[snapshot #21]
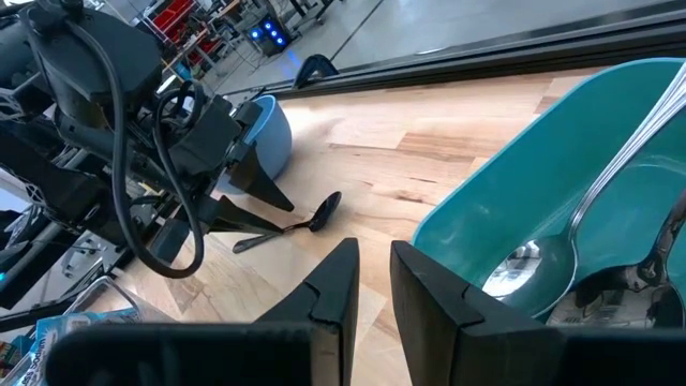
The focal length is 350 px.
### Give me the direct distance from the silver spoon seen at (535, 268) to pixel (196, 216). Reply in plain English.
They're about 23.3 centimeters apart.

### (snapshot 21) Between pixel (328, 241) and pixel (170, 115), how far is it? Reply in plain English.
Roughly 16.7 centimeters.

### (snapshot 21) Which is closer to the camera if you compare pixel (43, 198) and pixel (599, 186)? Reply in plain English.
pixel (599, 186)

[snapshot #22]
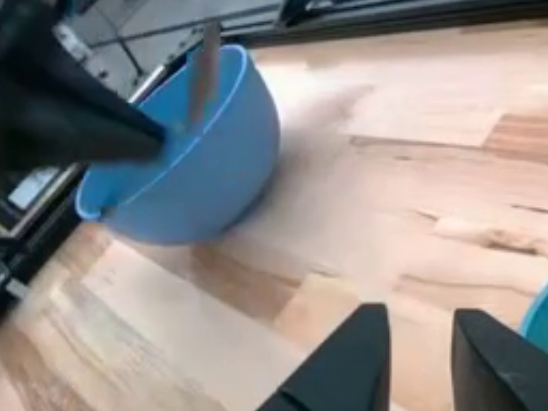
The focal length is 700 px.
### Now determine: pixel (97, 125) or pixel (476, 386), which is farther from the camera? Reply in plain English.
I'd go with pixel (97, 125).

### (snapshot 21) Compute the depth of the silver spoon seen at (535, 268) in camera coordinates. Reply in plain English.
Its depth is about 17.0 centimeters.

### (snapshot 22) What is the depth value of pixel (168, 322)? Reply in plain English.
Roughly 44.1 centimeters from the viewpoint.

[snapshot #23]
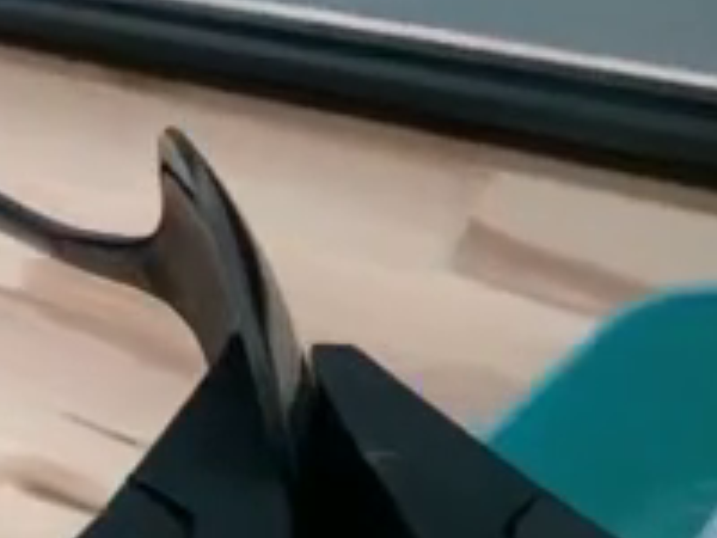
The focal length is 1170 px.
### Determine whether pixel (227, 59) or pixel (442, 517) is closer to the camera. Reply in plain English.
Pixel (442, 517) is in front.

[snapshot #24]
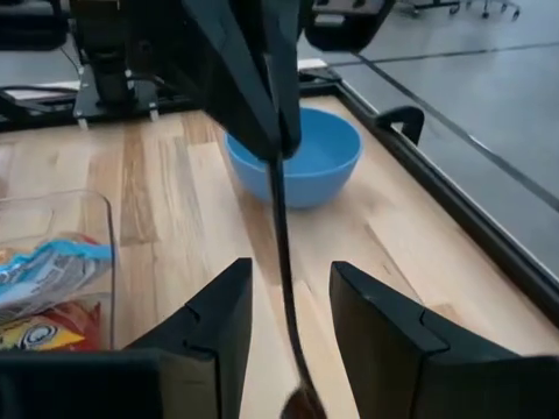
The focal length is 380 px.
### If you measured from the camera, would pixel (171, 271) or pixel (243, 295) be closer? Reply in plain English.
The nearer one is pixel (243, 295).

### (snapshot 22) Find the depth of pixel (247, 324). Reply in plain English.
Somewhere near 38.0 centimeters.

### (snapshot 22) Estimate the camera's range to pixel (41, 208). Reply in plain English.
Looks like 72.2 centimeters.

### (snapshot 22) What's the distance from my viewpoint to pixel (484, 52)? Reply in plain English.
Maybe 39.6 centimeters.

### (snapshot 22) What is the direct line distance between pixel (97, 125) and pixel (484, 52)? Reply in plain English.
Roughly 22.2 centimeters in a straight line.

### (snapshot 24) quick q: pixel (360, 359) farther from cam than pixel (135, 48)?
No.

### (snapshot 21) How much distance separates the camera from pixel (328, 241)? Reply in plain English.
Approximately 31.9 centimeters.

